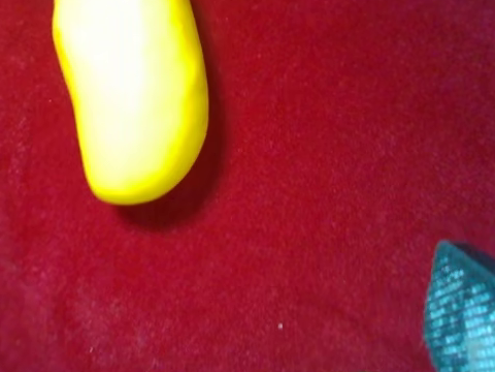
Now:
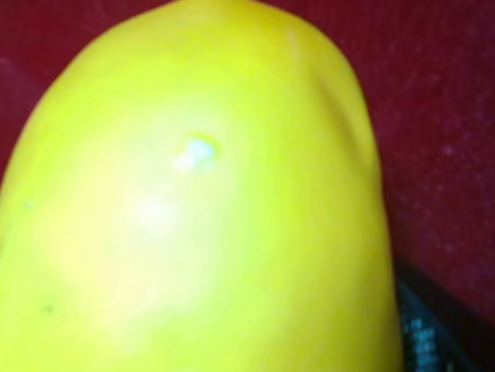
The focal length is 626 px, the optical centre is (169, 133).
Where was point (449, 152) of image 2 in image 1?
[255, 13]
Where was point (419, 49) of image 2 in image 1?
out of view
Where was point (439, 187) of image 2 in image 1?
[252, 30]
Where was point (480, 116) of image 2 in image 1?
out of view
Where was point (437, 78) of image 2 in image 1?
out of view
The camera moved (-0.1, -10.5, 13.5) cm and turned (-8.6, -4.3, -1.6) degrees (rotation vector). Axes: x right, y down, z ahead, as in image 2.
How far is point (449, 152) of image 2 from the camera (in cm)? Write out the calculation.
In image 1: (255, 13)
Lens distortion: small
With the camera's turn undone = (255, 13) rotated by (8.6, 4.3, 1.6) degrees = (313, -87)
Shift in y = -87 − 152 = -239 px
Pixels from centre = -87 − 133 = -220 px
Depth = (focal length × move down − pixels from centre × move ahead) ÷ shift = (626 × (-10.5) − (-220) × 13.5) ÷ (-239) = (-6573 − (-2970)) ÷ (-239) = -3603 ÷ (-239) = 15.1 cm
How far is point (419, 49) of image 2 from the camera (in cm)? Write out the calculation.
In image 1: out of view, so can't triangulate
Depth ≈ 15.1 cm
